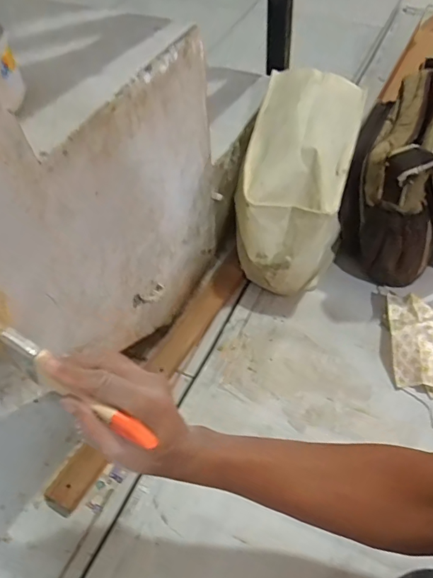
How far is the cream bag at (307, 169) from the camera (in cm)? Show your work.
Opposite edges: (319, 70), (270, 292)
Physical size: about 36.7 cm
Size in the image = sqrt((319 - 270)^2 + (292 - 70)^2) = 227 px
Focal length: about 460 px
Distance = focal length * physical size / size in the image = 460 * 36.7 / 227 = 74.4 cm
